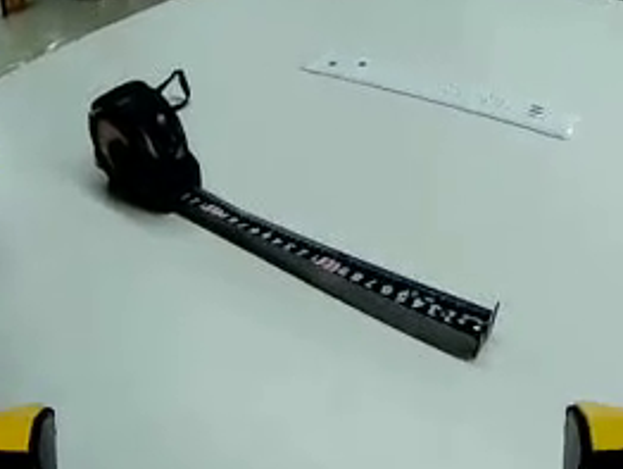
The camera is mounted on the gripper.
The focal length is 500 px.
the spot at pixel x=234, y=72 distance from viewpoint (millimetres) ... 549
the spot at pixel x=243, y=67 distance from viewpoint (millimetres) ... 556
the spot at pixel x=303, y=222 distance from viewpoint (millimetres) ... 345
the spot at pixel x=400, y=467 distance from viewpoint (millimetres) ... 211
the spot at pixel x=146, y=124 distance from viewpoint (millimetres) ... 331
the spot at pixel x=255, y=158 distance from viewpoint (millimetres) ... 409
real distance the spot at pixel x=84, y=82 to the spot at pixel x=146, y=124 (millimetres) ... 321
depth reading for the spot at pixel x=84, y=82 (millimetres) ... 575
